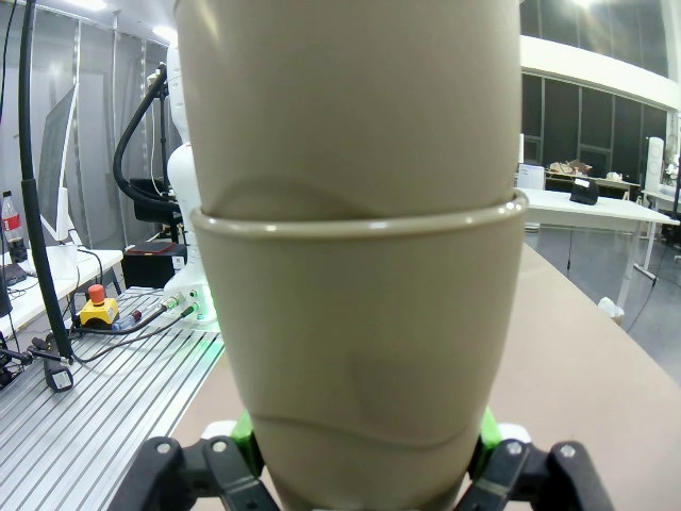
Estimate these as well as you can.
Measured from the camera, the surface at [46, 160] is 84 centimeters away.
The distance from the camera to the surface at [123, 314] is 83 centimeters.
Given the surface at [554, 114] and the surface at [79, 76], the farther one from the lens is the surface at [554, 114].
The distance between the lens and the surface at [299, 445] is 8 centimeters.
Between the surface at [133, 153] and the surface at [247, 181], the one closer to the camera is the surface at [247, 181].
